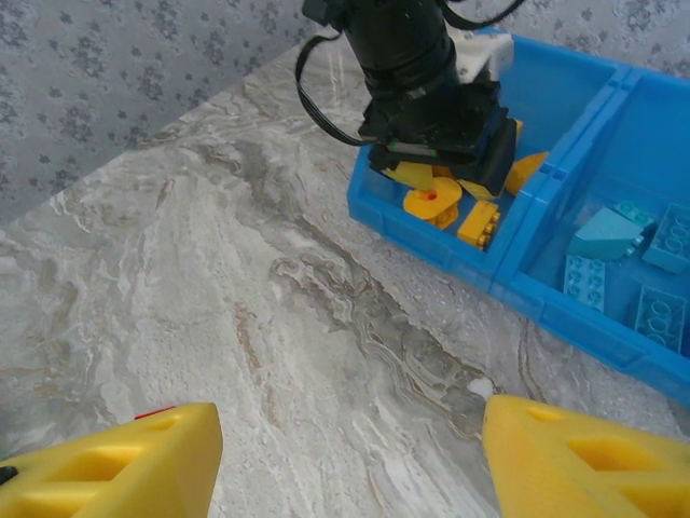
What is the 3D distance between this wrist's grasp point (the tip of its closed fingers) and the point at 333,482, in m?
0.243

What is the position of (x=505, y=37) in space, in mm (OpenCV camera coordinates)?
(122, -171, 321)

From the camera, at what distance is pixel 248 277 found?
0.416 meters

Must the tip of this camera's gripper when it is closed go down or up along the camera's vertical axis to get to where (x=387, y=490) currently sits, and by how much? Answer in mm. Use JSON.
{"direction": "down", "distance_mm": 128}

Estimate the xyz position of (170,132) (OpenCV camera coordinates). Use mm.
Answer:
(-240, -174, 573)

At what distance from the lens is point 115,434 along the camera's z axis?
7.5cm

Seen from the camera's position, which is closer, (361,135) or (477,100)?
(477,100)

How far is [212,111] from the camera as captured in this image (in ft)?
1.943

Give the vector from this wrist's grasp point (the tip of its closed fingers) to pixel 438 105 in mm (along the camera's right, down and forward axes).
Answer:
(58, -135, 178)

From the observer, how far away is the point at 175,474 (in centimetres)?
7.2

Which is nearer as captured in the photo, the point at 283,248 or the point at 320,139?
the point at 283,248

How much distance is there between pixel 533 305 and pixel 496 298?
0.107 ft

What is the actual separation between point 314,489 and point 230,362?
0.414 feet

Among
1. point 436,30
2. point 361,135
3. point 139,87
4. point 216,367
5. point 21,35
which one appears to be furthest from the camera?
point 139,87

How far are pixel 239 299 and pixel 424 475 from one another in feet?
0.723

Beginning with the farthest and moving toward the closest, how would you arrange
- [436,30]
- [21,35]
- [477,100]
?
[21,35] > [477,100] > [436,30]

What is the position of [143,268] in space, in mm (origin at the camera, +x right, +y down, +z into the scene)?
(-210, 9, 434)

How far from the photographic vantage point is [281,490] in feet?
0.987

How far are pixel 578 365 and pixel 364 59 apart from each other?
283 millimetres

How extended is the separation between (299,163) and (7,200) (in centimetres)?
38.0

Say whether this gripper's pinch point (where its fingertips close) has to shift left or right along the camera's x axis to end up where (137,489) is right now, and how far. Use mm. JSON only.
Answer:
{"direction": "left", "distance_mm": 31}

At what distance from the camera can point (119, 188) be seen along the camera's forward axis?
1.682 ft

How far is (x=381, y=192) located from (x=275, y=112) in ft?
0.818

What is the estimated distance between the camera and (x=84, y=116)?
552mm

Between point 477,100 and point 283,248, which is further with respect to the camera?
point 283,248

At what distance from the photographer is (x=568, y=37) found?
53.6cm

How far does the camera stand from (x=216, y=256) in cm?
43.6
